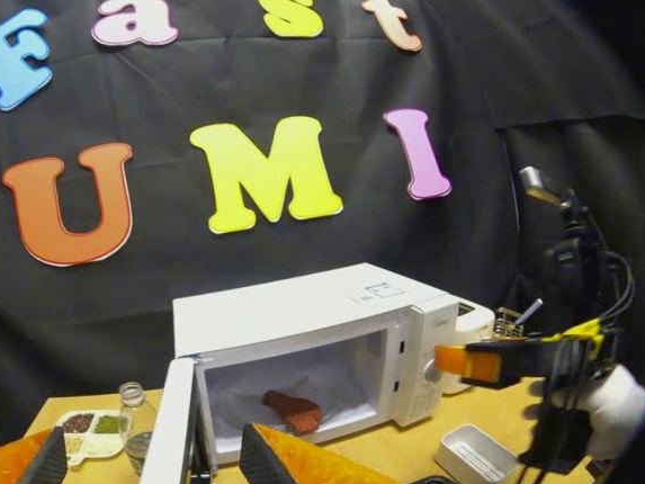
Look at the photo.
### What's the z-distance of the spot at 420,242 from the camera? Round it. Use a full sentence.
The distance from the camera to the spot at 420,242 is 1.01 metres.

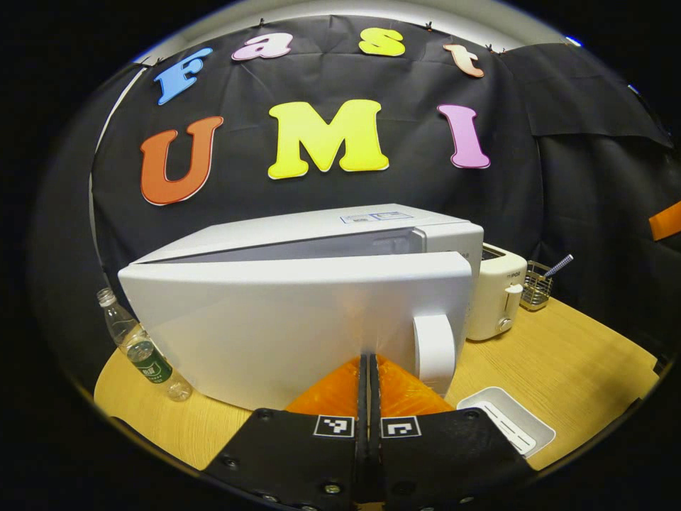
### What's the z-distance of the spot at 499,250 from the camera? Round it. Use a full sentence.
The distance from the camera to the spot at 499,250 is 0.33 metres.

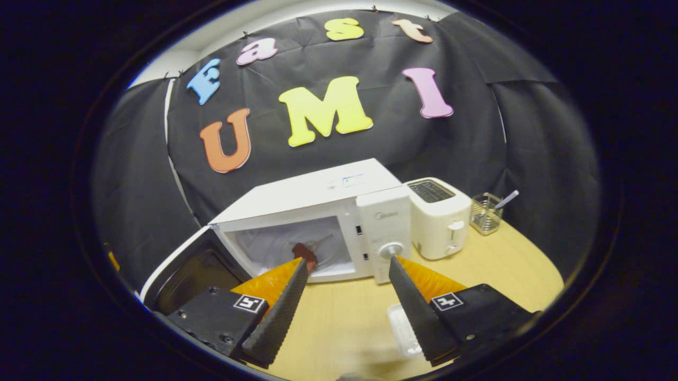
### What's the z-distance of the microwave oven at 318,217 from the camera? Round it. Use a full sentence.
The distance from the camera to the microwave oven at 318,217 is 0.27 metres.

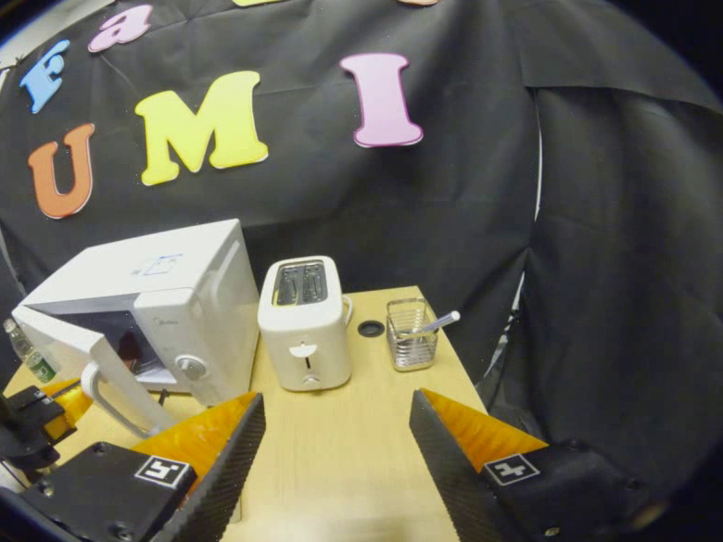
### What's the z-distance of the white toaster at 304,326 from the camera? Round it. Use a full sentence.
The distance from the camera to the white toaster at 304,326 is 0.38 metres.

